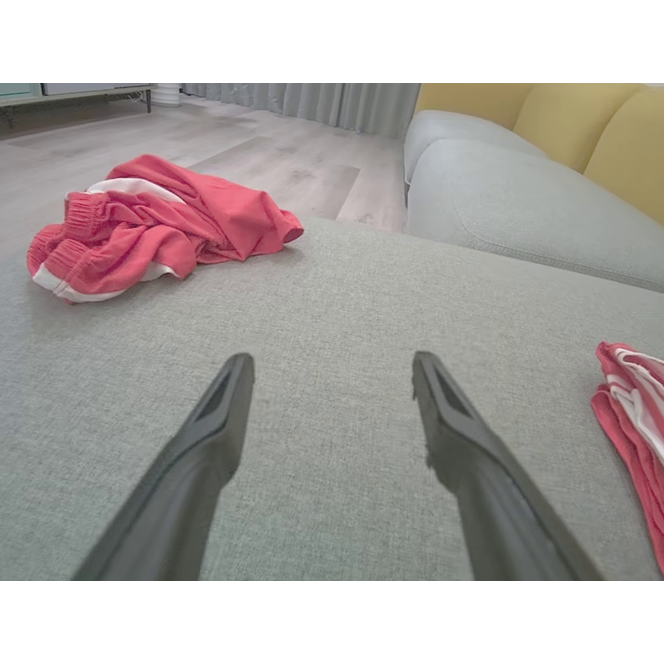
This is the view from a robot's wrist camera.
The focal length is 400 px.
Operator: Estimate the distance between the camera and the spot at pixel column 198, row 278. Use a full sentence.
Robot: The spot at pixel column 198, row 278 sits 31.4 cm from the camera.
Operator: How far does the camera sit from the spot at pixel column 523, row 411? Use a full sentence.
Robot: Relative to the camera, the spot at pixel column 523, row 411 sits at a depth of 24.7 cm.
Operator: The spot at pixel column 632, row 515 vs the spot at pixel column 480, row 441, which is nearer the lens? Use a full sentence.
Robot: Of the spot at pixel column 632, row 515 and the spot at pixel column 480, row 441, the one in front from the camera's view is the spot at pixel column 480, row 441.
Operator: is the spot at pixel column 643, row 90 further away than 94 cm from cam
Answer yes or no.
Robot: Yes
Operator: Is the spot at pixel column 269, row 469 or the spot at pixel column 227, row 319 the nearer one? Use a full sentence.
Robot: Comparing the spot at pixel column 269, row 469 with the spot at pixel column 227, row 319, the nearer to the camera is the spot at pixel column 269, row 469.
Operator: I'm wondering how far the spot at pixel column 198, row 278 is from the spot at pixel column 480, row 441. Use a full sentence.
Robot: The spot at pixel column 198, row 278 lies at a distance from the spot at pixel column 480, row 441 of about 28.2 cm.
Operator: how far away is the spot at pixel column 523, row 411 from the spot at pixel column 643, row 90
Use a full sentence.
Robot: The spot at pixel column 643, row 90 and the spot at pixel column 523, row 411 are 166.6 cm apart.
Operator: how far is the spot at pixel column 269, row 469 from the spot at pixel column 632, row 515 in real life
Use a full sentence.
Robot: In the real scene, the spot at pixel column 632, row 515 and the spot at pixel column 269, row 469 are separated by 19.1 cm, point to point.
